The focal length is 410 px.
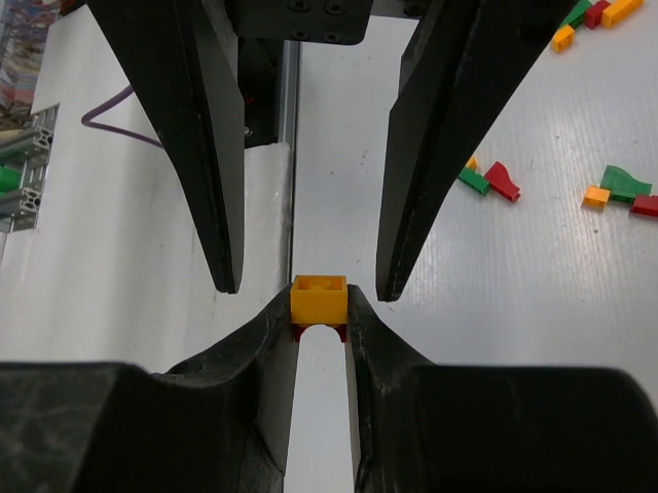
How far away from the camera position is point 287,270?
43.8 cm

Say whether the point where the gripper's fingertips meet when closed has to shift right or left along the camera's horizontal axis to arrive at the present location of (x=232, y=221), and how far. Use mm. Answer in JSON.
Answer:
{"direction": "left", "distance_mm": 23}

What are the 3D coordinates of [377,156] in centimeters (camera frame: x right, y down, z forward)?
(4.2, -9.1, 41.8)

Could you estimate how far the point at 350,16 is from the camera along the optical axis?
4.49 inches

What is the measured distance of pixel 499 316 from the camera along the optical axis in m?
0.332

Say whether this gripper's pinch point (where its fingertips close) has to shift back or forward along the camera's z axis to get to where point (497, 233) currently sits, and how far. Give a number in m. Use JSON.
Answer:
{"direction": "forward", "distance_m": 0.198}

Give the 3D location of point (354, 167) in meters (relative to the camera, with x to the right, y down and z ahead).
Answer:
(0.018, -0.081, 0.427)

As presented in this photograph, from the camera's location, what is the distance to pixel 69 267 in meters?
0.617

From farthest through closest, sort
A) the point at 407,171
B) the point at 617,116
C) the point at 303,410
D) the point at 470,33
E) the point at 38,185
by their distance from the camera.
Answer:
the point at 38,185 → the point at 303,410 → the point at 617,116 → the point at 407,171 → the point at 470,33

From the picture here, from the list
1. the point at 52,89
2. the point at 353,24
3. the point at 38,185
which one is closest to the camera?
the point at 353,24

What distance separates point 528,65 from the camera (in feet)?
0.245

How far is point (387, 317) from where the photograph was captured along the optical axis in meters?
0.374

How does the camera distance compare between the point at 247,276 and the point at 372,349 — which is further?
the point at 247,276

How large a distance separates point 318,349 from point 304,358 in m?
0.018

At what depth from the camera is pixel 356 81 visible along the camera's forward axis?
452 mm

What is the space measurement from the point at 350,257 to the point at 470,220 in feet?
0.394

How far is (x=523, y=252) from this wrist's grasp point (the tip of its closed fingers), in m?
0.245

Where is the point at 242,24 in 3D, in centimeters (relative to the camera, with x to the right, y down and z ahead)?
(-2.8, -6.5, 11.9)

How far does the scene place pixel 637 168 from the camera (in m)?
0.312

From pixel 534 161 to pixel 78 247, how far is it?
0.636 m

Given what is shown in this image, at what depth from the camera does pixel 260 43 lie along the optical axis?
480mm

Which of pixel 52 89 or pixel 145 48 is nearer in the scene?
pixel 145 48

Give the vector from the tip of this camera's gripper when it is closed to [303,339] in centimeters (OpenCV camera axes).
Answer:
(-2.8, 7.7, 25.7)

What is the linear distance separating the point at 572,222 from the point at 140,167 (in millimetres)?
564

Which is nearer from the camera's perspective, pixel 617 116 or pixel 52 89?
pixel 617 116

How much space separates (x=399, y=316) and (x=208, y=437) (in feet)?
1.071

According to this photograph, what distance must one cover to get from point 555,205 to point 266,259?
0.934ft
